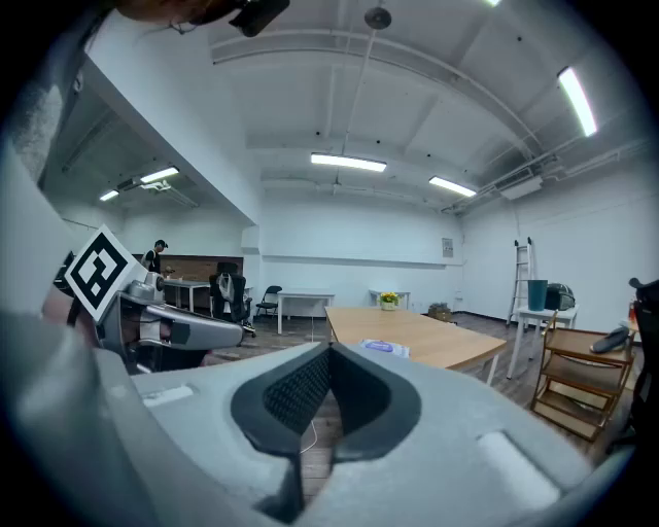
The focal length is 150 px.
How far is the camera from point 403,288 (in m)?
3.67

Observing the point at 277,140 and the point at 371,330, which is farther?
the point at 277,140

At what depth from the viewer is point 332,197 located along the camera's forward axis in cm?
353.3

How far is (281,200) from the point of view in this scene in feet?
11.19

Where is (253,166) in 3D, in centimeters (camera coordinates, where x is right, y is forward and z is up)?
(-153.2, 251.7, 191.2)

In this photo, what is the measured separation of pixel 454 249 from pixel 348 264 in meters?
3.21

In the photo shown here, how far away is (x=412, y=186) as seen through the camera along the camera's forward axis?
3294 millimetres

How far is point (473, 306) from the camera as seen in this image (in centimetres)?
324.0

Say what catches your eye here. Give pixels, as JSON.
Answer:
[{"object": "pack", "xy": [377, 346]}]

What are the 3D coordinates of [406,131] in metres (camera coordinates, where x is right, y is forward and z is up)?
(1.217, 1.954, 2.218)

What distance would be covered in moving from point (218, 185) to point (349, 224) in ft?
8.81

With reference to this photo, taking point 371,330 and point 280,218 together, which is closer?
point 371,330

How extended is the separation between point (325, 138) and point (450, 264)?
14.233 ft

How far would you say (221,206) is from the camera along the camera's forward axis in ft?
10.56

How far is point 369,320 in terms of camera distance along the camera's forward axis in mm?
1051

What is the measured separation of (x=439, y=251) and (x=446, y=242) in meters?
0.41

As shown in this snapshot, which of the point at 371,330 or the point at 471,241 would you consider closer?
the point at 371,330

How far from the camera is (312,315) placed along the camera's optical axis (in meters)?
3.43
